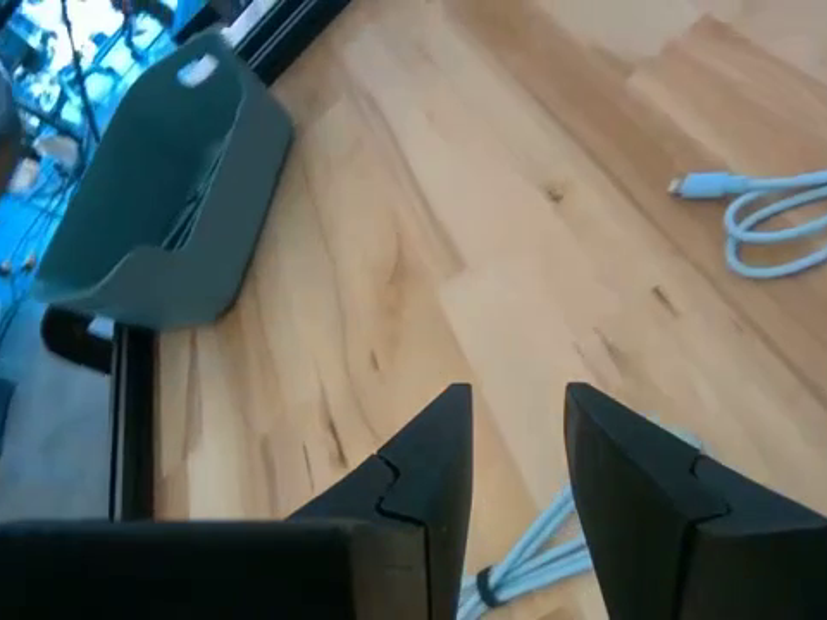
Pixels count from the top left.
Depth reading at the teal bin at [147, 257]? Report lengths in cm. Use a full sentence.
Answer:
In this image, the depth of the teal bin is roughly 32.0 centimeters.
How far left/right must the TCP travel to sit in line with the teal bin? Report lengths in cm. Use a full sentence.
Answer:
Laterally, the teal bin lies away from the gripper tips by 19.8 centimeters to the left.
